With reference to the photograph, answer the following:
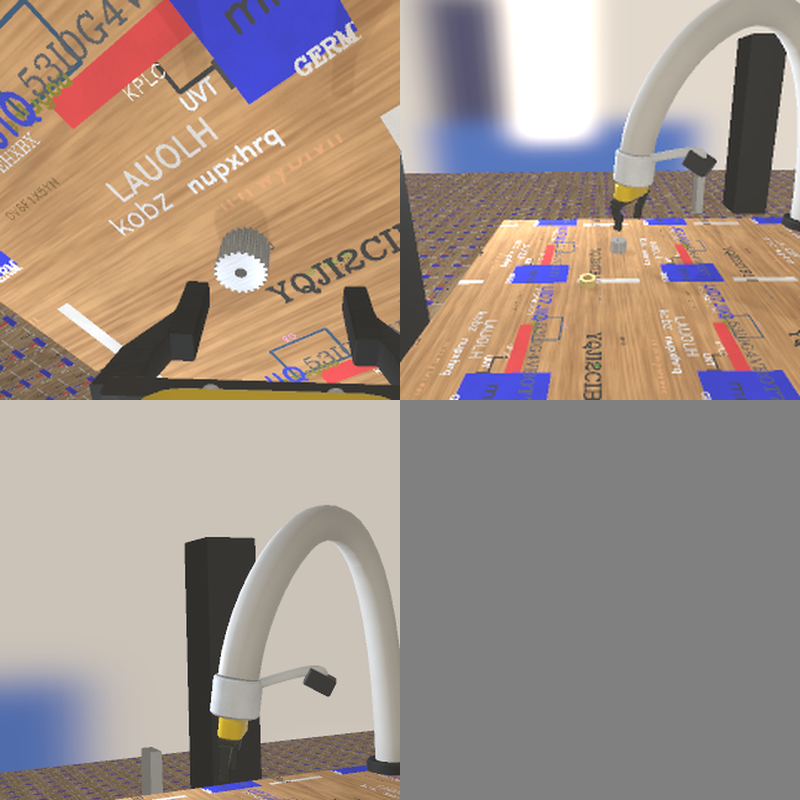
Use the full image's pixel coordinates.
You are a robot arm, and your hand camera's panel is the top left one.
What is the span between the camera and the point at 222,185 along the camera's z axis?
0.224m

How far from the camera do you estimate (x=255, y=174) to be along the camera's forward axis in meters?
0.215

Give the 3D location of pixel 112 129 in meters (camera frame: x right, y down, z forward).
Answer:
(-0.045, -0.039, 0.222)

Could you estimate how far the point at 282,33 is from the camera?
0.171 metres

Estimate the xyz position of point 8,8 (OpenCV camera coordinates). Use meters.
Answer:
(-0.088, -0.093, 0.199)

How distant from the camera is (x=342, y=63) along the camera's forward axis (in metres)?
0.170

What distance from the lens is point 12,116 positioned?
0.232 meters

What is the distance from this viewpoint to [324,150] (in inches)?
7.75

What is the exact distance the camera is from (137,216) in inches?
9.89

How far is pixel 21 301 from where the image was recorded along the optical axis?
31.9 cm
